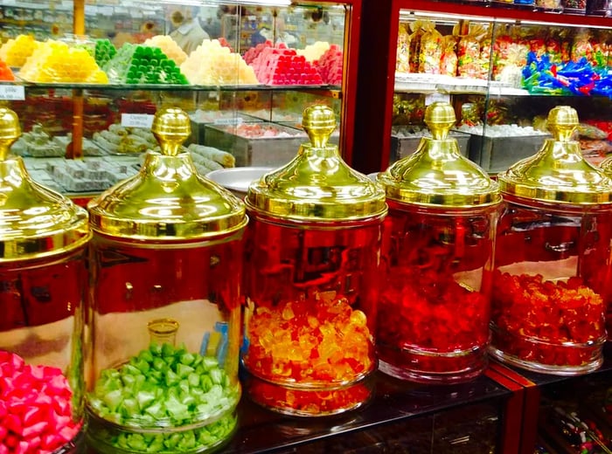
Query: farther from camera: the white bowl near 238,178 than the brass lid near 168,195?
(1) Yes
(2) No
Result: 1
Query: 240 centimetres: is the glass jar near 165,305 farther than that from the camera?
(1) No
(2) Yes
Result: 1
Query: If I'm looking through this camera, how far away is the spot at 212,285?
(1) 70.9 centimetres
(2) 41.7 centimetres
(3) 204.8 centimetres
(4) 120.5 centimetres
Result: 4
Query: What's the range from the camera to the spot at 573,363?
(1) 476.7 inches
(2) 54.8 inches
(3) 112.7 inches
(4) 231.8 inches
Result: 2
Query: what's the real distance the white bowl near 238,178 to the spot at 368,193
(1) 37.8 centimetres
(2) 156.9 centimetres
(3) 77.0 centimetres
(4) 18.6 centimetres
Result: 1
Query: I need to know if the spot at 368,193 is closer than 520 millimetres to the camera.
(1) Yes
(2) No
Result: 2
